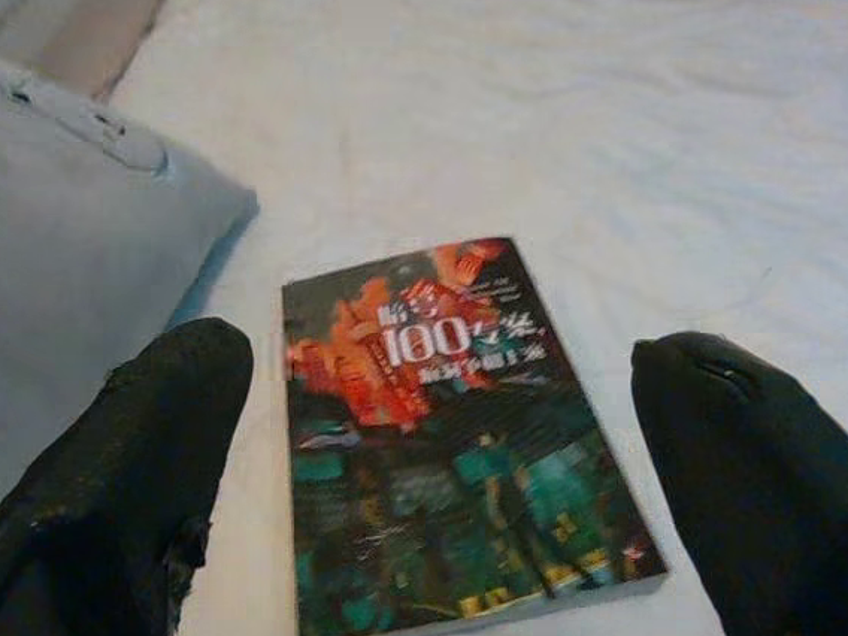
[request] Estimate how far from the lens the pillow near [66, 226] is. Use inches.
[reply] 10.2 in.
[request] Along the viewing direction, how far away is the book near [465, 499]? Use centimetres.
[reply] 26.3 cm.
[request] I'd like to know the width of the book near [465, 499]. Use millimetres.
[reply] 142 mm.
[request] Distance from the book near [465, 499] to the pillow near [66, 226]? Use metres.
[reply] 0.206 m.
